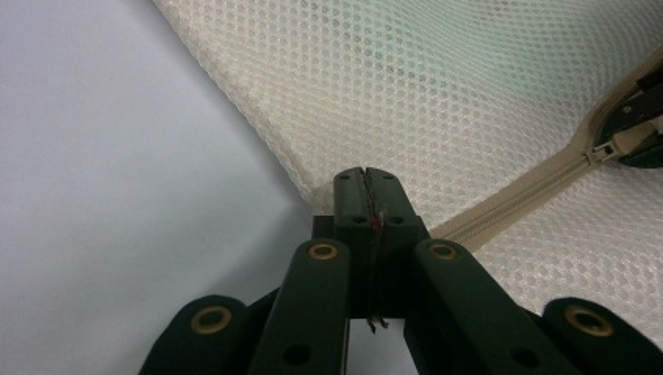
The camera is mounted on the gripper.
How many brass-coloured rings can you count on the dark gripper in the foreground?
There are four brass-coloured rings on the gripper.
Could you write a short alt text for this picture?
A dark robot gripper reaches over a white mesh fabric item with a beige zipper on a pale surface.
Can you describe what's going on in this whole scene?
A dark gripper with its jaws together is held over the corner of a white mesh fabric item, which has a beige zipper running along it. The fabric lies on a plain, pale surface, and part of another dark tool or gripper is visible at the right edge near the zipper pull.
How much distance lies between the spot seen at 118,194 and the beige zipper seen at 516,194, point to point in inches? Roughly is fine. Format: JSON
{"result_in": 5}
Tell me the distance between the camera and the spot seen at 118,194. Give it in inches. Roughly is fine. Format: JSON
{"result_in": 4}
